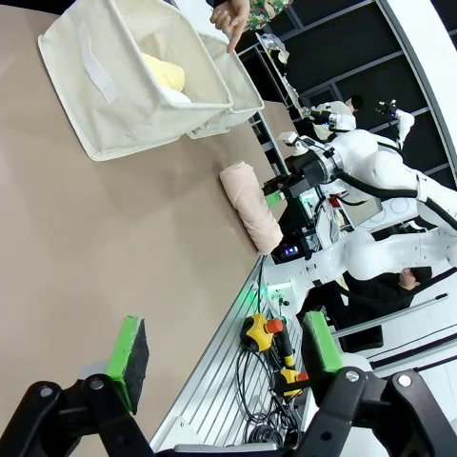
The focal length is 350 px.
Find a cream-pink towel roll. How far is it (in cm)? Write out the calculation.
Pixel: (238, 180)
Opposite edges: (232, 166), (272, 250)
Apparent size = √((272 − 232)² + (250 − 166)²) = 93 px
Real size ≈ 21.2 cm
Distance = focal length × real size / apparent size = 350 × 21.2 / 93 = 79.8 cm
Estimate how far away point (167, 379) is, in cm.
40.1
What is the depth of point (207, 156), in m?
0.755
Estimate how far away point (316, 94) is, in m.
4.428
